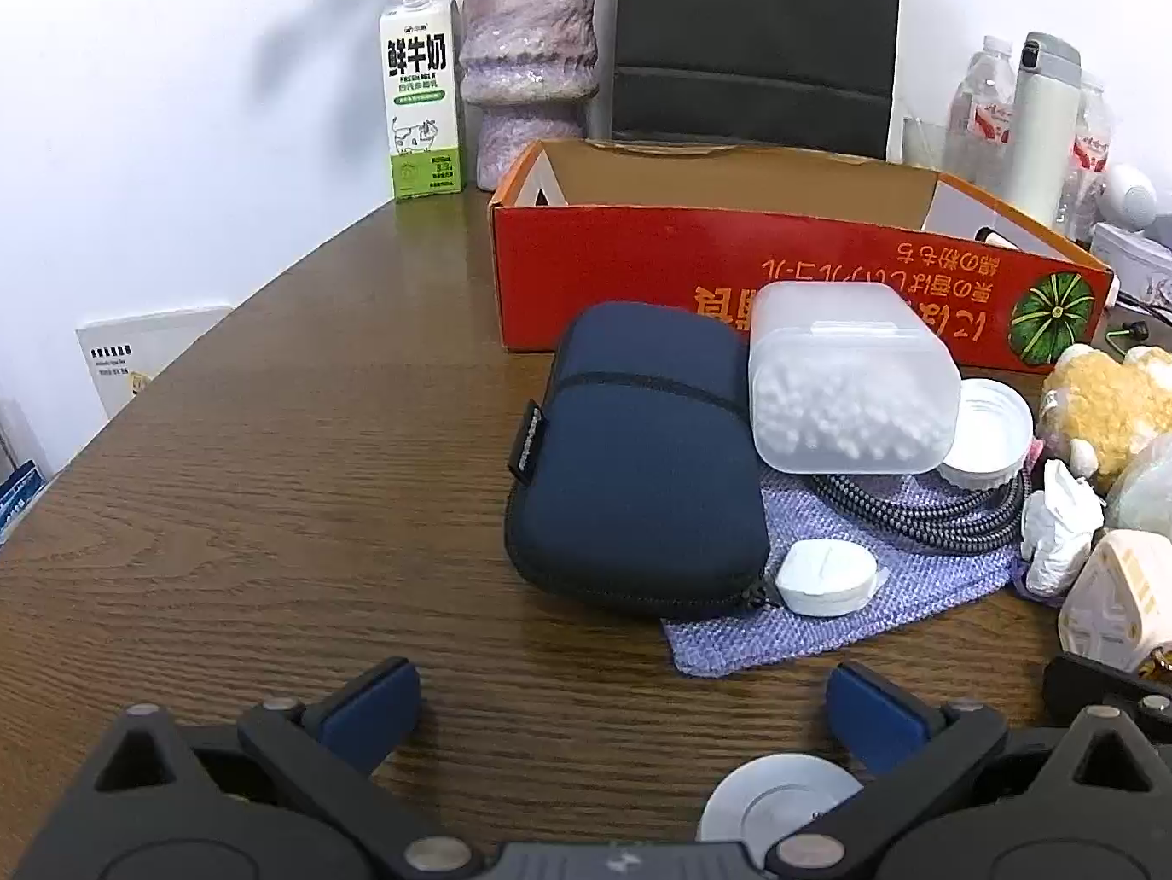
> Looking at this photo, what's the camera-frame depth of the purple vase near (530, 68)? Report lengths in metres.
0.461 metres
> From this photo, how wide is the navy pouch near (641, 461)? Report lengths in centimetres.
7.1 centimetres
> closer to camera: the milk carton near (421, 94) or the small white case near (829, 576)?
the small white case
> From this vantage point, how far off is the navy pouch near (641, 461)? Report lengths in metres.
0.174 metres
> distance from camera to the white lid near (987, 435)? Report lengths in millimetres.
194 millimetres
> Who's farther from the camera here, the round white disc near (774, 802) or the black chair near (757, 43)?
the black chair
